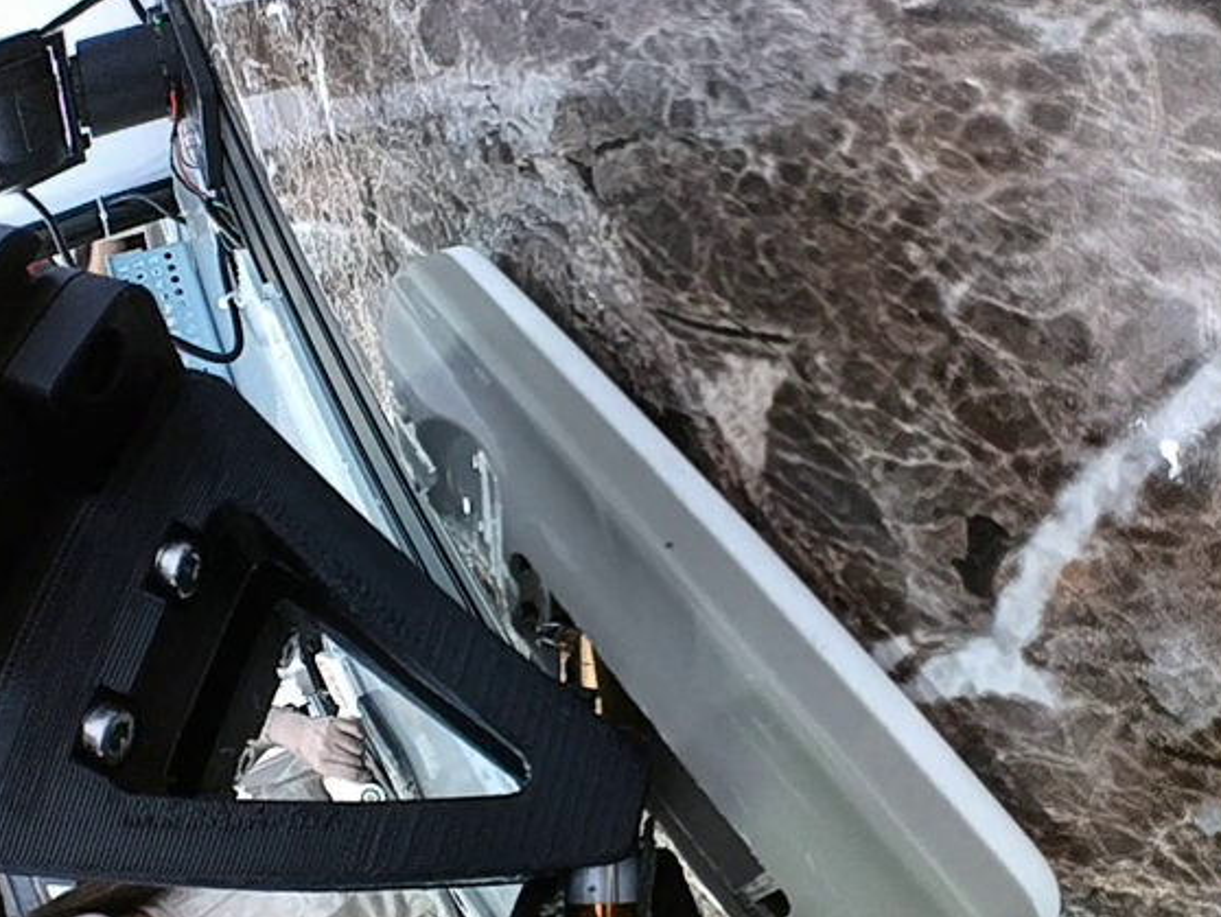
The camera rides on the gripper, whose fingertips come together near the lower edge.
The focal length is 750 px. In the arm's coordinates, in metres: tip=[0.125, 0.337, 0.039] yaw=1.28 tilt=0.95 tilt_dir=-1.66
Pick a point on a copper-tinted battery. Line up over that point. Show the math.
Copper-tinted battery: at (600, 902)
Spot straight below the gripper: (768, 766)
Gap right in the picture ≈ 0.006 m, after correcting for the viewing angle (in raw pixels, the point is left of the landing spot)
Gap up in the picture ≈ 0.008 m, after correcting for the viewing angle (in raw pixels, the point is below the landing spot)
Picture right, in the arm's axes = (cos(yaw), sin(yaw)) = (cos(1.28), sin(1.28)) = (0.287, 0.958)
Picture up, in the arm's axes = (-sin(yaw), cos(yaw)) = (-0.958, 0.287)
Move = gap right * picture right + gap up * picture up = 0.006 * (0.287, 0.958) + 0.008 * (-0.958, 0.287) = (-0.006, 0.008) m
New position = tip + move = (0.125, 0.337) + (-0.006, 0.008) = (0.119, 0.345) m
Length of the move = sqrt((-0.006)^2 + 0.008^2) = 0.010 m
Lined up before moving (within 0.02 m)? 0.010 < 0.02, so yes
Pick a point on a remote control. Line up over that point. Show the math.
Remote control: at (716, 854)
Spot straight below the gripper: (768, 766)
Gap right in the picture ≈ 0.009 m, after correcting for the viewing angle (in raw pixels, the point is left of the landing spot)
Gap up in the picture ≈ 0.008 m, after correcting for the viewing angle (in raw pixels, the point is below the landing spot)
Picture right, in the arm's axes = (cos(yaw), sin(yaw)) = (cos(1.28), sin(1.28)) = (0.287, 0.958)
Picture up, in the arm's axes = (-sin(yaw), cos(yaw)) = (-0.958, 0.287)
Move = gap right * picture right + gap up * picture up = 0.009 * (0.287, 0.958) + 0.008 * (-0.958, 0.287) = (-0.005, 0.011) m
New position = tip + move = (0.125, 0.337) + (-0.005, 0.011) = (0.120, 0.348) m
Length of the move = sqrt((-0.005)^2 + 0.011^2) = 0.012 m
Lined up before moving (within 0.02 m)? 0.012 < 0.02, so yes
